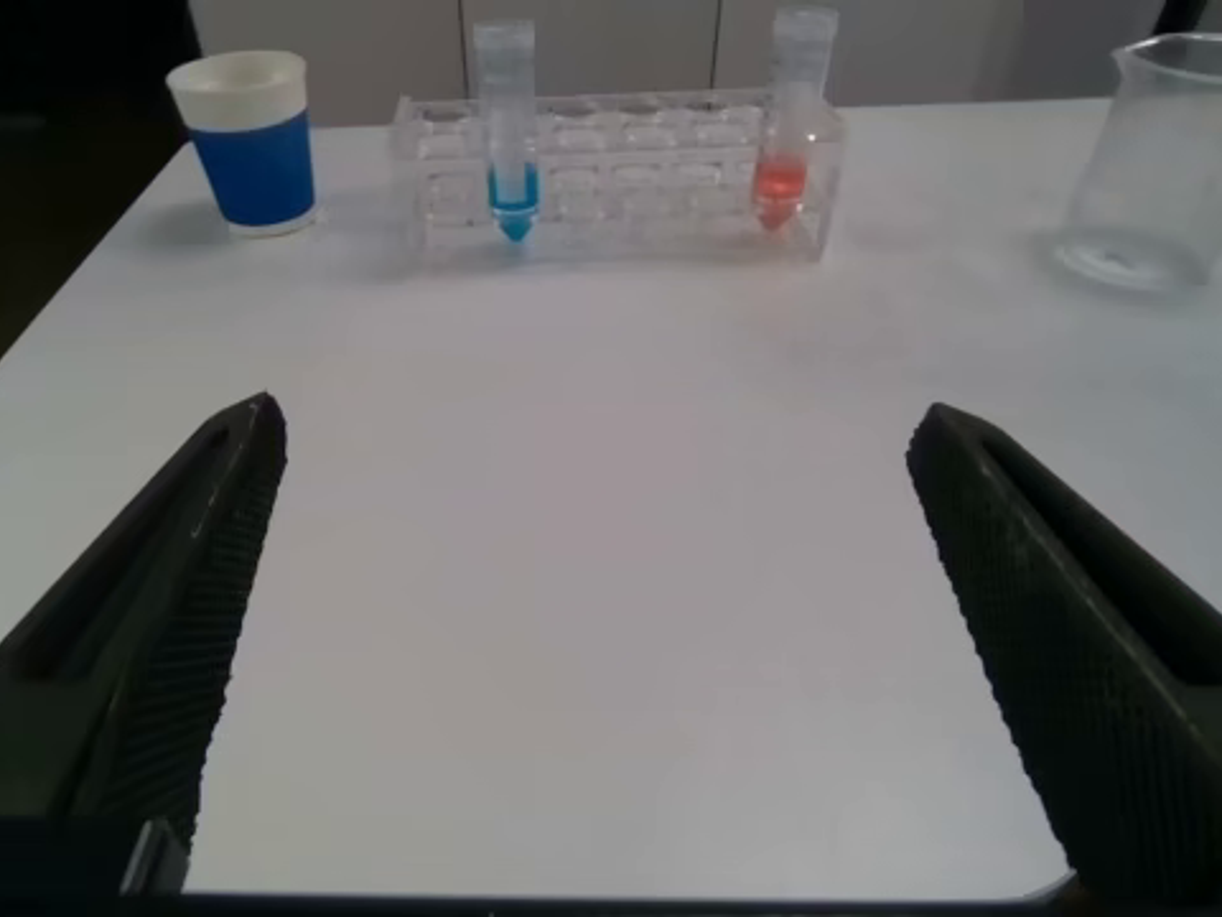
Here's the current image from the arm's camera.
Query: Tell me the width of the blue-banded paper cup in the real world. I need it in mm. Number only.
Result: 61
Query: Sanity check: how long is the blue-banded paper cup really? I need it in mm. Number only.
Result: 107
